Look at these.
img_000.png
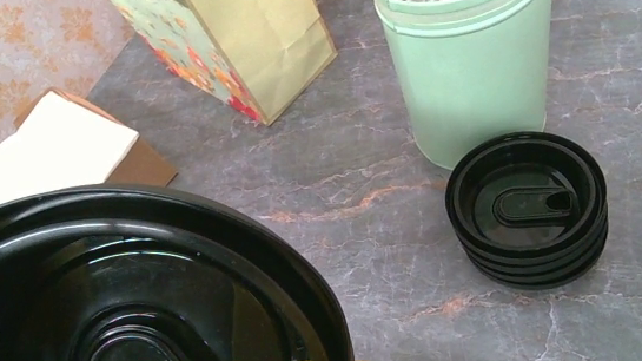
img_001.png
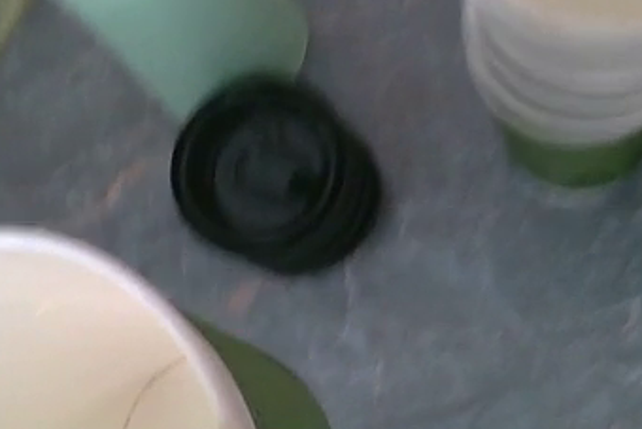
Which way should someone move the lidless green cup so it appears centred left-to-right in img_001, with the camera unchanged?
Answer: Right.
